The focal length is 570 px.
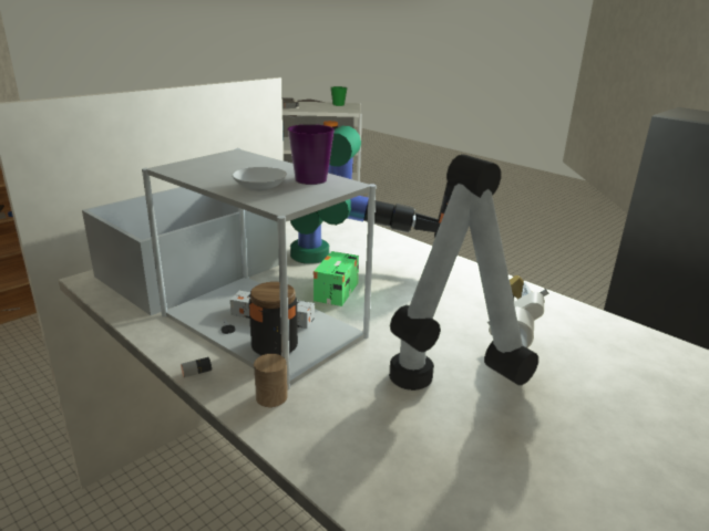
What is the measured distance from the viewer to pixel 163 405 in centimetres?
194.1

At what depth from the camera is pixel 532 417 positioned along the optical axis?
37.24 inches

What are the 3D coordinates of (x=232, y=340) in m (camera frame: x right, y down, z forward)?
(-0.240, 0.147, 1.111)

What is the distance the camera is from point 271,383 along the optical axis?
92.9 cm

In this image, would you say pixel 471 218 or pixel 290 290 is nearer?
pixel 471 218

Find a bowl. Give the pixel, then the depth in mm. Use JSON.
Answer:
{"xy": [259, 176], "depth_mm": 1016}

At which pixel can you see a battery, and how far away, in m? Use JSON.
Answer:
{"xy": [196, 366], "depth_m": 1.013}

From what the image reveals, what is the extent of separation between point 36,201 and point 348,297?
839mm

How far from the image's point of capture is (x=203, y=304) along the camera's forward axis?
123.4 cm

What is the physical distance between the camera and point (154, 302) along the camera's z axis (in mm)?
1202

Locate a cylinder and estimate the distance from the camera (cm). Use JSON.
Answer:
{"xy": [270, 379], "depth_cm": 92.6}

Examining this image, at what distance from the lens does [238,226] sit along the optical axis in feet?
4.292

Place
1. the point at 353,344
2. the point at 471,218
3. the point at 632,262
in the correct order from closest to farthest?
1. the point at 471,218
2. the point at 353,344
3. the point at 632,262

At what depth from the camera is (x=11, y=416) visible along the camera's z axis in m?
2.112

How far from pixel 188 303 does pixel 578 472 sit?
83.0cm

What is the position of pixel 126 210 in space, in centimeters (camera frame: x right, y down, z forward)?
(-54.7, -13.2, 136.1)

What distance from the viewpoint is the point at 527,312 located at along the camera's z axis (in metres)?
1.029

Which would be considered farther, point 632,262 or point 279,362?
point 632,262

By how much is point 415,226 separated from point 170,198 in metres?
0.627

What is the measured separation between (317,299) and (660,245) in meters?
0.907

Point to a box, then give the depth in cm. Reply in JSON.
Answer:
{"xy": [336, 278], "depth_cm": 123.9}
